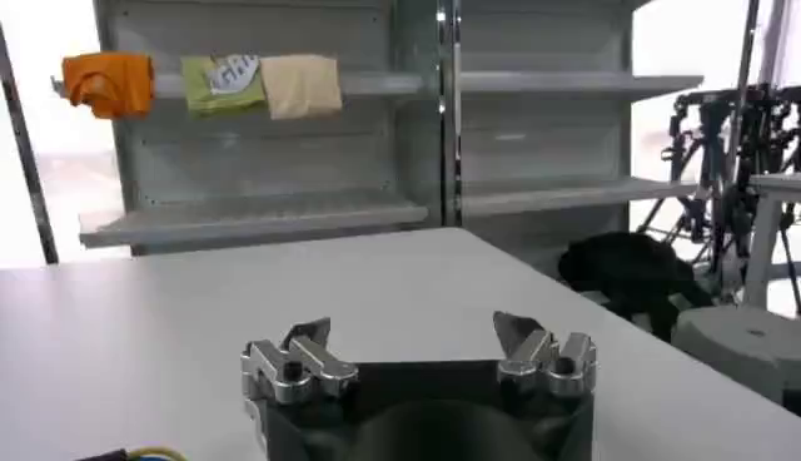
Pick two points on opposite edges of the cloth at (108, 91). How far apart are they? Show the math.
Real span ≈ 15.0 cm
Edges: (108, 53), (108, 118)
Span in pixels = 118 − 53 = 65 px
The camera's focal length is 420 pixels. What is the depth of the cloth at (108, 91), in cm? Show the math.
Depth = focal length × real span ÷ span in pixels = 420 × 15.0 ÷ 65 = 96.9 cm
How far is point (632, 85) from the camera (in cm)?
134.0
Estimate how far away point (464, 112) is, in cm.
155.7
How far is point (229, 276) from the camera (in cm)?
49.1
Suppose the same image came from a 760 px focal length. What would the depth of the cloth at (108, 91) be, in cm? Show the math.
Depth = focal length × real span ÷ span in pixels = 760 × 15.0 ÷ 65 = 175.4 cm
